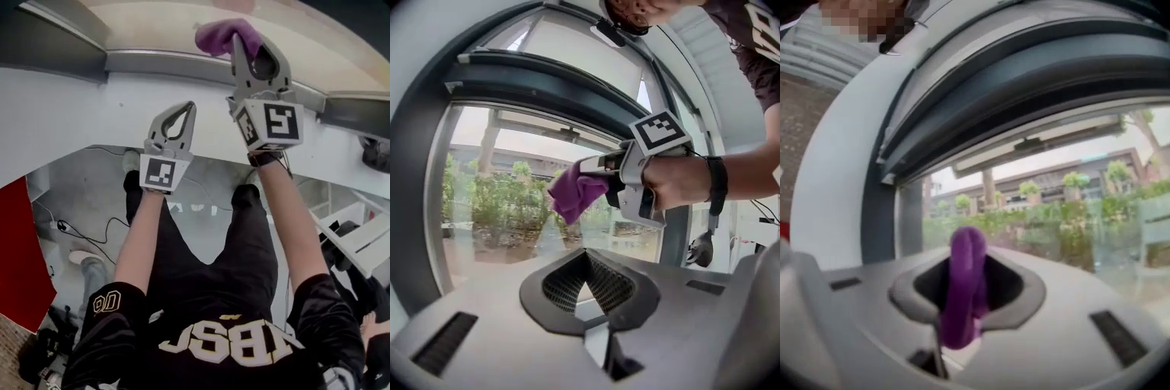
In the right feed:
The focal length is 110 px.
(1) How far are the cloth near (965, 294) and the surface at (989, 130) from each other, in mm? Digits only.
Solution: 193
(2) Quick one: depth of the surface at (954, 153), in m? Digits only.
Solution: 0.210
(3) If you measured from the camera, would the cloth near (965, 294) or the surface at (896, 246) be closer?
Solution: cloth near (965, 294)
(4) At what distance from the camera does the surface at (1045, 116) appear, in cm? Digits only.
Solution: 12.1
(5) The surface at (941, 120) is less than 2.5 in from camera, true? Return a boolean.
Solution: False
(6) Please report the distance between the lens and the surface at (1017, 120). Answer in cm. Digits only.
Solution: 13.4
